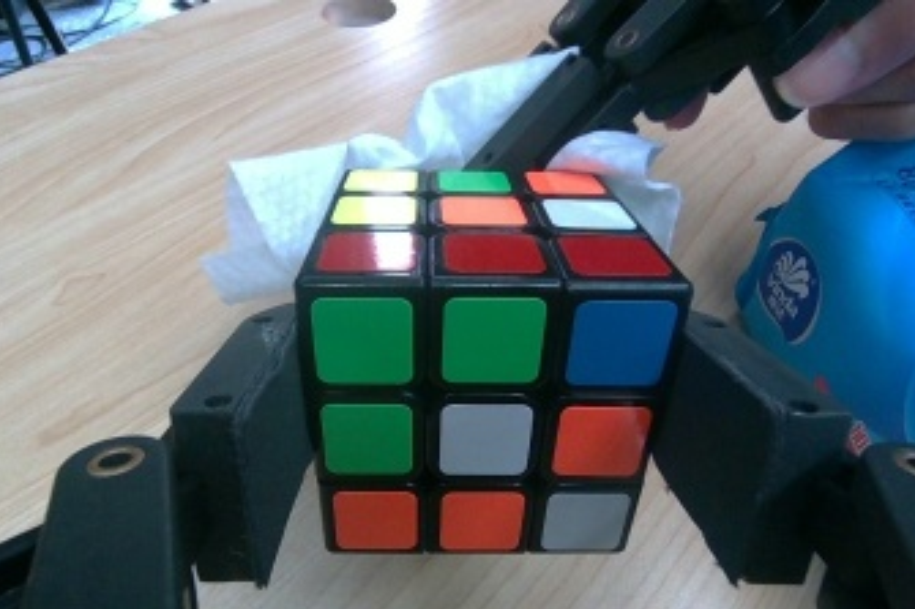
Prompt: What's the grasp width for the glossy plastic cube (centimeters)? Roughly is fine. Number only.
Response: 5

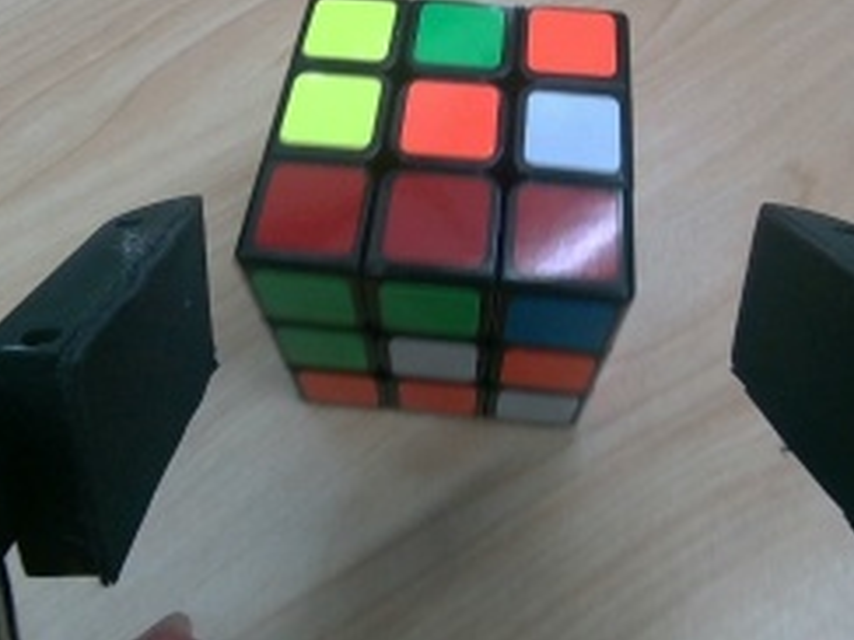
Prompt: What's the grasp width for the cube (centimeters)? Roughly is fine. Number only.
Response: 5

